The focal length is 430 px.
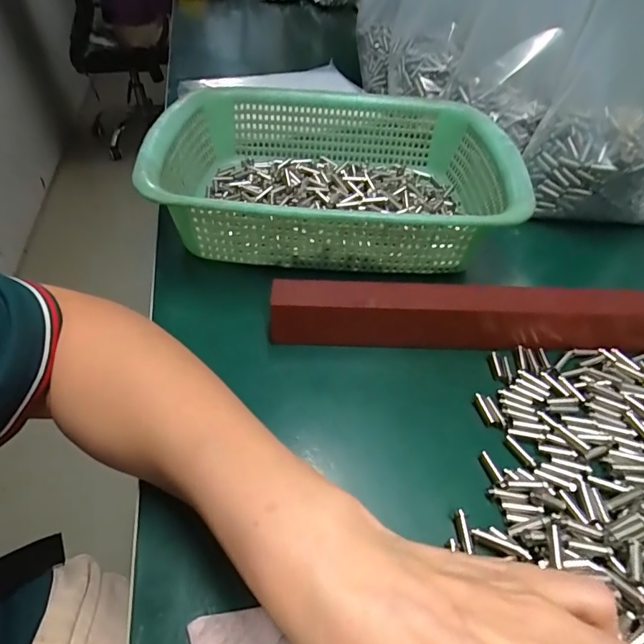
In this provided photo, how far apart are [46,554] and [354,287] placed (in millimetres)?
342

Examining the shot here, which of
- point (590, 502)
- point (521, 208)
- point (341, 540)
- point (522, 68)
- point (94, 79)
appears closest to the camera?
point (341, 540)

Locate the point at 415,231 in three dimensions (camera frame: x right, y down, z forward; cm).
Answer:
(6.8, -6.6, 31.4)

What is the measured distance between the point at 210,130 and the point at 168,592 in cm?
39.4

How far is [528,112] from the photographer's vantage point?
0.441m

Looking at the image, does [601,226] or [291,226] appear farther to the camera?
[601,226]

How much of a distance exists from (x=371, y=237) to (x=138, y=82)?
1997mm

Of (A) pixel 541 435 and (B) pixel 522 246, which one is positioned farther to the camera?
(B) pixel 522 246

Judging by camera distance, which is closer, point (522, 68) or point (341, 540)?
point (341, 540)

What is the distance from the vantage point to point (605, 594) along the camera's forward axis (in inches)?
5.93

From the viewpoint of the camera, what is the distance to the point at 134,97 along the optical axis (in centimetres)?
191.1

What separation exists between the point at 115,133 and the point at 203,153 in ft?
6.368

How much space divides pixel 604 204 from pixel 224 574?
425 millimetres

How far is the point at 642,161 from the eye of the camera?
1.189ft

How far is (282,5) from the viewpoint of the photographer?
1.085 m

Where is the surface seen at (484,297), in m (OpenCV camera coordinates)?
(0.109, -0.017, 0.290)

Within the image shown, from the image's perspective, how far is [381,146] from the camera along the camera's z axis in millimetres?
461

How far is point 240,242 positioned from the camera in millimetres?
325

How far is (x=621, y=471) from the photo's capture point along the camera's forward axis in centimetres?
23.3

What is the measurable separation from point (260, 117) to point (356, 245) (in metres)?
0.210

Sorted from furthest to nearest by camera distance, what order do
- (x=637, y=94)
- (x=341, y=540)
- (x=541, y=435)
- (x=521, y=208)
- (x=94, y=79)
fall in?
(x=94, y=79) > (x=637, y=94) > (x=521, y=208) > (x=541, y=435) > (x=341, y=540)

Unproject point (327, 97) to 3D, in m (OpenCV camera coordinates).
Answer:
(0.005, -0.227, 0.436)

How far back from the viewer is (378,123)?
1.465ft
